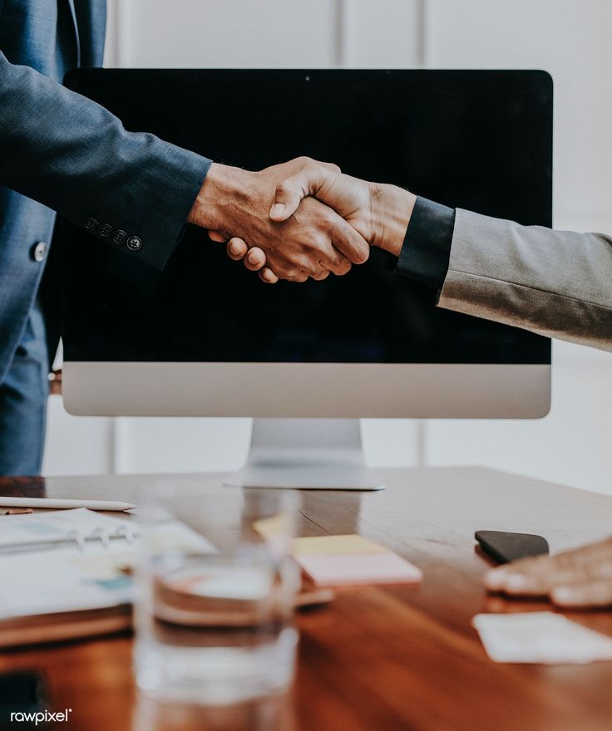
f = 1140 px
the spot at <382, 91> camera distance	49.0 inches
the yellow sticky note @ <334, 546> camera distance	34.1 inches
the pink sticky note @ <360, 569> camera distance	32.1 inches
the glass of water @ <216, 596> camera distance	25.2 inches
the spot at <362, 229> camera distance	51.5 inches
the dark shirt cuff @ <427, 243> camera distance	47.4 inches
